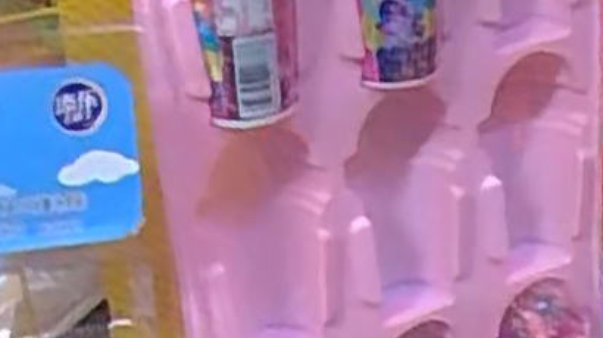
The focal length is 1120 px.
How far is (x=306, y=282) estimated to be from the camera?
520 mm

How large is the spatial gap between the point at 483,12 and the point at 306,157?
4.02 inches

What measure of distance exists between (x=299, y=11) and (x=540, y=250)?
0.668 feet

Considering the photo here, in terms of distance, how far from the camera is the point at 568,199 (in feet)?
1.817

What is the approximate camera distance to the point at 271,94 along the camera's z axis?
453 mm

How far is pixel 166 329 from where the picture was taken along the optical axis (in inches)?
19.04

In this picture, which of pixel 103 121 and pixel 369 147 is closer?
pixel 103 121

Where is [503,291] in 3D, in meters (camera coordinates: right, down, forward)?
(0.100, 0.060, 0.559)

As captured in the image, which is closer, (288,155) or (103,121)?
(103,121)

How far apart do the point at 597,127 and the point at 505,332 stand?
0.115 m

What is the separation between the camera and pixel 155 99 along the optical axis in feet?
1.520

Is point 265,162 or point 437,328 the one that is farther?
point 437,328

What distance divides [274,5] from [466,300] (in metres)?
0.194

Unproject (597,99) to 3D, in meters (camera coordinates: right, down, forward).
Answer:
(0.141, -0.033, 0.535)

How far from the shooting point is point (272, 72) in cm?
44.8

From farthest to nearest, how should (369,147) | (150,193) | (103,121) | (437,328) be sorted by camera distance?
(437,328), (369,147), (150,193), (103,121)

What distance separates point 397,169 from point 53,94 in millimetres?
182

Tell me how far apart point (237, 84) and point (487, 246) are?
162 millimetres

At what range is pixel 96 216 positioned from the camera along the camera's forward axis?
0.423 metres

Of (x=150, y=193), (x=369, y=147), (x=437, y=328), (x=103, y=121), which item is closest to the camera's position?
(x=103, y=121)

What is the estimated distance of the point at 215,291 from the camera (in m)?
0.485

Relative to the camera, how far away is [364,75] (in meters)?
0.483

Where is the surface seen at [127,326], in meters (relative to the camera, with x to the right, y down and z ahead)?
(-0.076, 0.069, 0.493)
